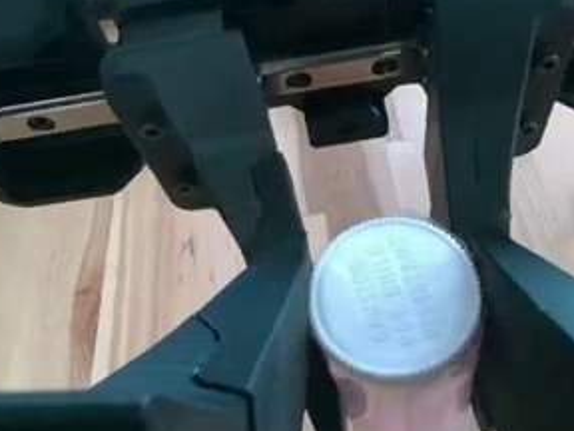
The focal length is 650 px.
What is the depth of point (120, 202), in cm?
40.4
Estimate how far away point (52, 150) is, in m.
0.156
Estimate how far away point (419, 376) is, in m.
0.088
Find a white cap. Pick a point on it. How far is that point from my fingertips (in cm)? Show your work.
Where the fingertips would meet: at (396, 255), depth ≈ 10.9 cm
White cap: at (351, 316), depth ≈ 9.3 cm
Forward = object depth - fingertip depth = 9.3 - 10.9 = -1.6 cm
Right of the fingertips ≈ -0.8 cm
Down from the fingertips ≈ 0.6 cm
Total distance = √(forward² + right² + down²) = √((-1.6)² + (-0.8)² + 0.6²) = 1.9 cm
